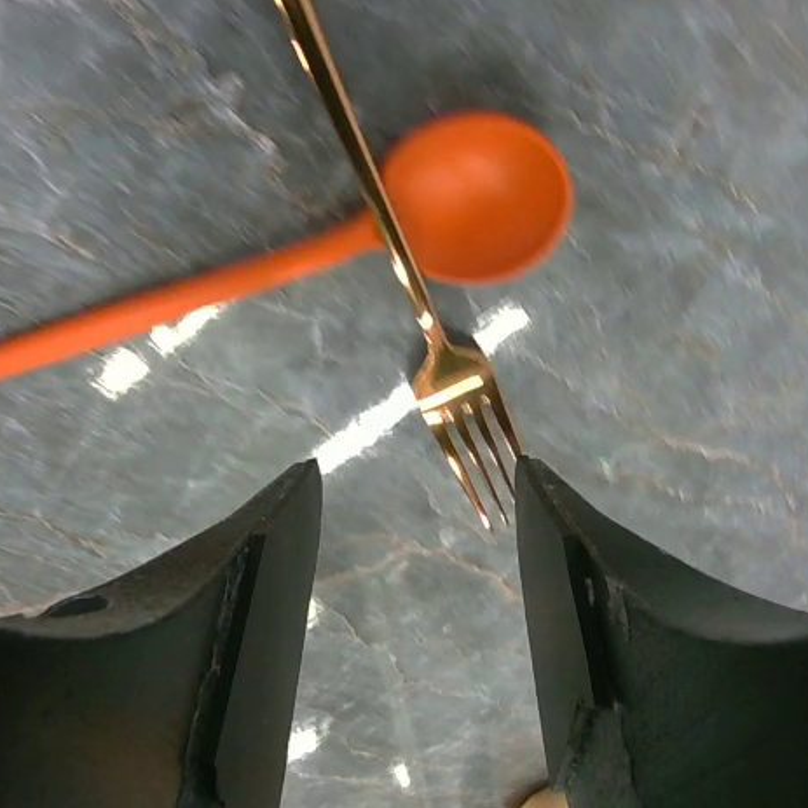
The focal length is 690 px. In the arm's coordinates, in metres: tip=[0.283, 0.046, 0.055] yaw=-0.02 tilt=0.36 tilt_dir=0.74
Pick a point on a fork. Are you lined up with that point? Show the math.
Fork: pixel (454, 384)
Spot straight below the gripper: (369, 356)
Error right in the image ≈ 0.023 m
Error up in the image ≈ -0.012 m
Image right, in the arm's axes = (cos(yaw), sin(yaw)) = (cos(-0.02), sin(-0.02)) = (1.000, -0.020)
Image up, in the arm's axes = (-sin(yaw), cos(yaw)) = (0.020, 1.000)
Move = error right × image right + error up × image up = 0.023 × (1.000, -0.020) + (-0.012) × (0.020, 1.000) = (0.023, -0.012) m
Target = tip + move = (0.283, 0.046) + (0.023, -0.012) = (0.306, 0.034) m
Length of the move = √(0.023² + (-0.012)²) = 0.026 m
Lined up (within 0.02 m)? 0.026 ≥ 0.02, so no
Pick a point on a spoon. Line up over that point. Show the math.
Spoon: pixel (477, 184)
Spot straight below the gripper: (369, 356)
Error right in the image ≈ 0.024 m
Error up in the image ≈ 0.050 m
Image right, in the arm's axes = (cos(yaw), sin(yaw)) = (cos(-0.02), sin(-0.02)) = (1.000, -0.020)
Image up, in the arm's axes = (-sin(yaw), cos(yaw)) = (0.020, 1.000)
Move = error right × image right + error up × image up = 0.024 × (1.000, -0.020) + 0.050 × (0.020, 1.000) = (0.025, 0.050) m
Target = tip + move = (0.283, 0.046) + (0.025, 0.050) = (0.308, 0.096) m
Length of the move = √(0.025² + 0.050²) = 0.056 m
Lined up before the move (within 0.02 m)? 0.056 ≥ 0.02, so no
